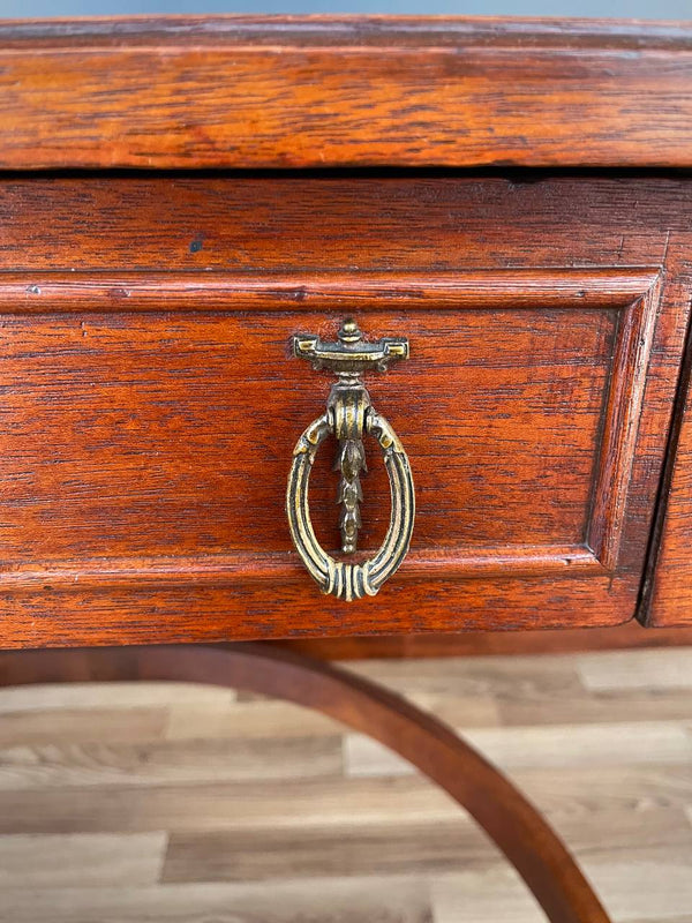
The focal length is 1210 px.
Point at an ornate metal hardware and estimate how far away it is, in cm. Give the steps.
Location: (351, 464)
Endpoints: (348, 319), (351, 598)
Size in pixels = sqrt((351 - 348)^2 + (598 - 319)^2) = 279 px
Actual size: about 7.4 cm
Distance from the camera = focal length * actual size / size in pixels = 1210 * 7.4 / 279 = 32.1 cm
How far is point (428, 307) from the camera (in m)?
0.317
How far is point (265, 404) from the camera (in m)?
0.326
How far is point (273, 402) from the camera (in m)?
0.326
